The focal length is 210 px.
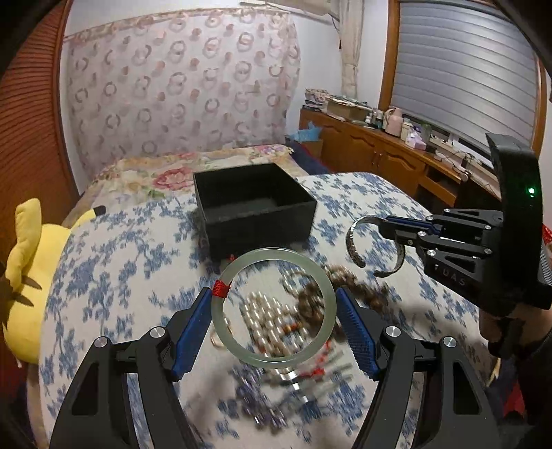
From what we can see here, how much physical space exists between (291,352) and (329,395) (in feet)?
0.167

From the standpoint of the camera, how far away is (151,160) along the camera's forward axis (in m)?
1.137

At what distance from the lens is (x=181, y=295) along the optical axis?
19.3cm

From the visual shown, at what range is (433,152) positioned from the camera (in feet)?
3.990

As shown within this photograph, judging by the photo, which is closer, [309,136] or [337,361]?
[337,361]

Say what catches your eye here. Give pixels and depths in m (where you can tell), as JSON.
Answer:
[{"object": "cluttered wooden dresser", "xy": [380, 149], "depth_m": 1.333}, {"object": "open black box", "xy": [262, 225], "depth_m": 0.225}, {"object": "pale green jade bangle", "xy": [273, 253]}, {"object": "yellow plush toy", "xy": [31, 276]}]

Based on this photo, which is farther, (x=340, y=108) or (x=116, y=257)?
(x=340, y=108)

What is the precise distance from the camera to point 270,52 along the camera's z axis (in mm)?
1490

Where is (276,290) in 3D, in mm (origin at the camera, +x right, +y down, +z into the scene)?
(1, 56, 211)

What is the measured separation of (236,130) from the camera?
6.333 ft

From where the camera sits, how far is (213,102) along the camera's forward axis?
1.654 m

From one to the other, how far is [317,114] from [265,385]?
2.197 metres

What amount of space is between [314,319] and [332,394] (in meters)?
0.071

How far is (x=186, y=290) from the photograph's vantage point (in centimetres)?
19.9

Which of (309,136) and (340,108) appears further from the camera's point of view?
(309,136)

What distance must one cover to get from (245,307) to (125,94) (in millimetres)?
2109

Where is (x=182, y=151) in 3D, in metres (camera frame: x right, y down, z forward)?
(-0.912, -0.824, 1.824)

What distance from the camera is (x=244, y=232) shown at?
0.729ft
